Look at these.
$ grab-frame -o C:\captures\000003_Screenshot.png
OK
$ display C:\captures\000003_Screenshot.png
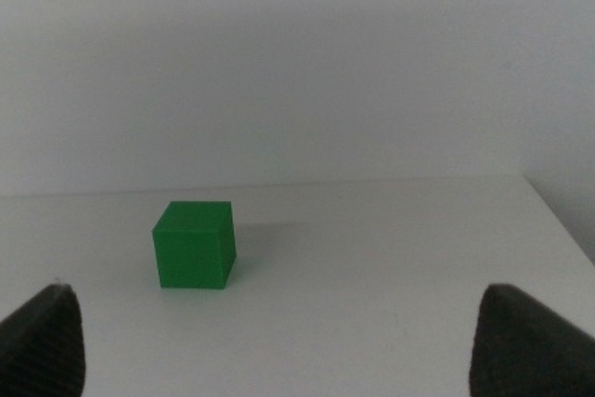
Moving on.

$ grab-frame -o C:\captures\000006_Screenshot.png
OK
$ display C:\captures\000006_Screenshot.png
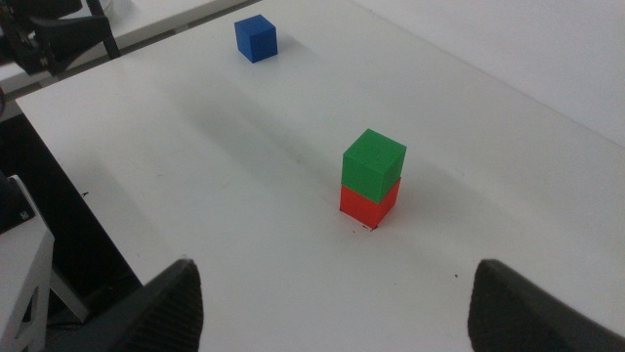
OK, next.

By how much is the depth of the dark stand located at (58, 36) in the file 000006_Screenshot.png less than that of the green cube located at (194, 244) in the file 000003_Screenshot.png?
8 centimeters
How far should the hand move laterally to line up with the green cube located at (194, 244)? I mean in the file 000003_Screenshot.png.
4 centimeters left
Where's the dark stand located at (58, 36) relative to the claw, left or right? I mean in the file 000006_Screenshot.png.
left
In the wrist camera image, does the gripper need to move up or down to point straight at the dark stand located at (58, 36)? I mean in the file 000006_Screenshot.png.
up
